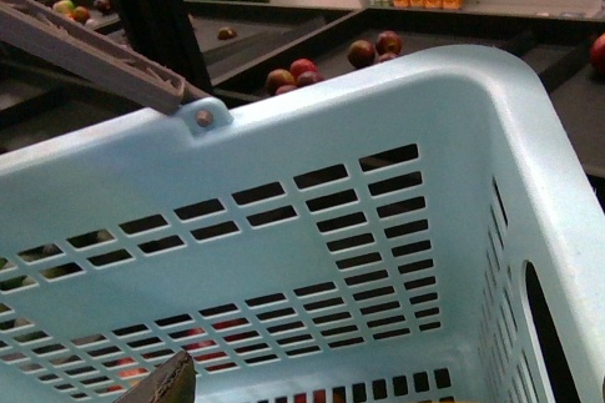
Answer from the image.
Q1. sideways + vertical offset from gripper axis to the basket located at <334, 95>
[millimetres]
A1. left by 18 and up by 27

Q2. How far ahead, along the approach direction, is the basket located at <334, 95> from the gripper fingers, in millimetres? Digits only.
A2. 132

